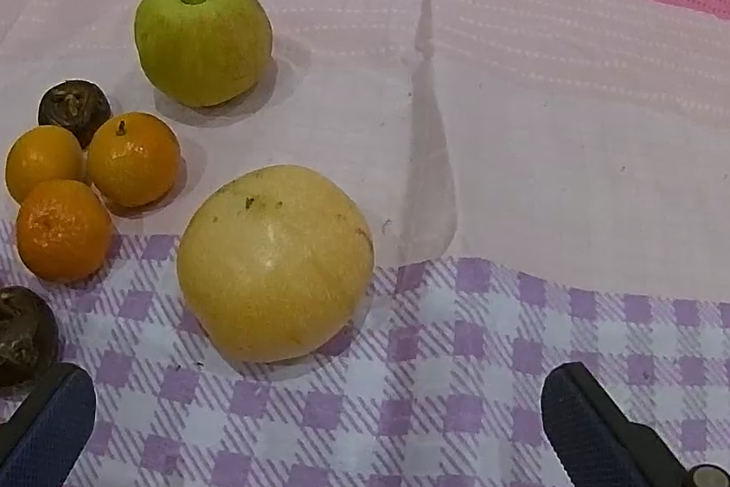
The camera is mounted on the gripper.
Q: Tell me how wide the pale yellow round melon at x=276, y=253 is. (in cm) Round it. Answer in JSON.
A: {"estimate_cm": 6}
